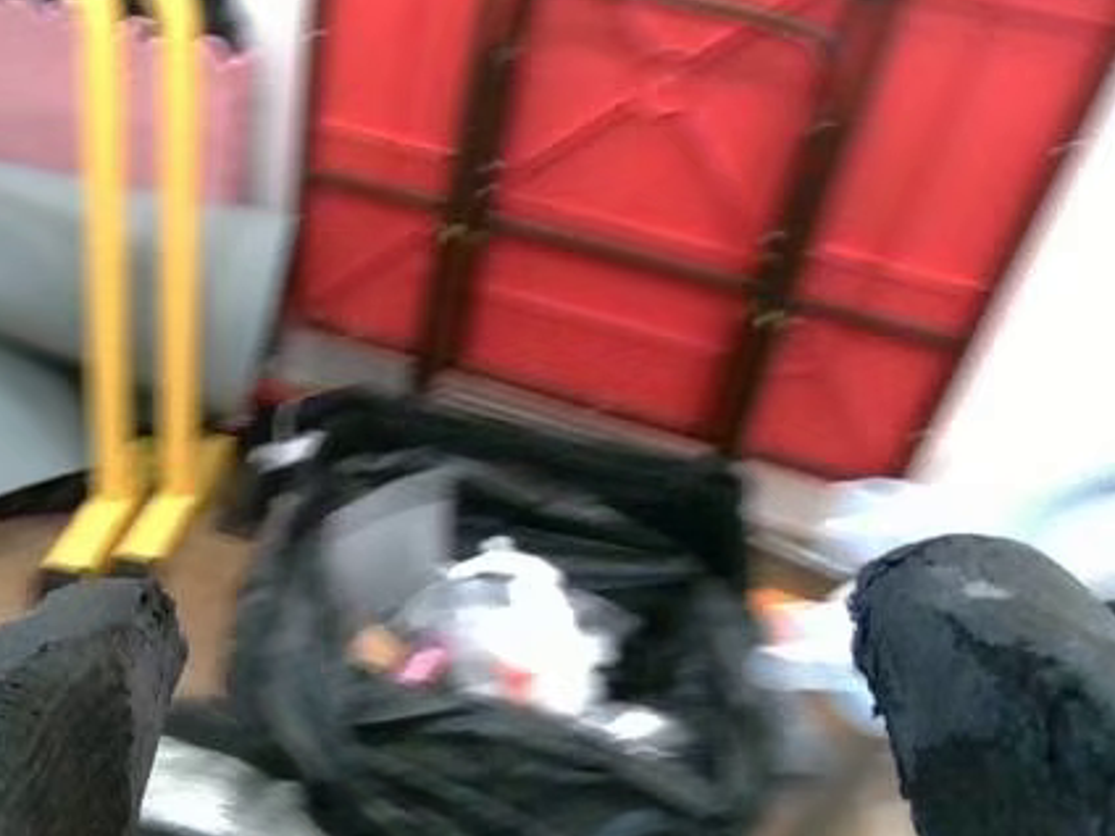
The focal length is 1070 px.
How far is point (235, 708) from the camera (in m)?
0.92
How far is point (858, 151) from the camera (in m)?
1.15
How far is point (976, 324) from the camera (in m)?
1.19
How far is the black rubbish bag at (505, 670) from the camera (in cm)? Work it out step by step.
Physical span ≈ 46.5 cm
Endpoints: (238, 620), (763, 719)
Span in pixels = √((763 - 238)² + (719 - 620)²) = 534 px
Distance = focal length × physical span / span in pixels = 1070 × 46.5 / 534 = 93.2 cm
